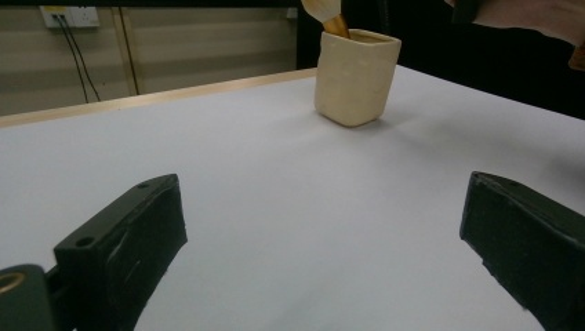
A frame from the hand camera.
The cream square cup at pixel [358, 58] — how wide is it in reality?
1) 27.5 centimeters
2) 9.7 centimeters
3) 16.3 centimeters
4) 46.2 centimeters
2
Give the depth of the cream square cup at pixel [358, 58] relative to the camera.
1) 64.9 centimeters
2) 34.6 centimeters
2
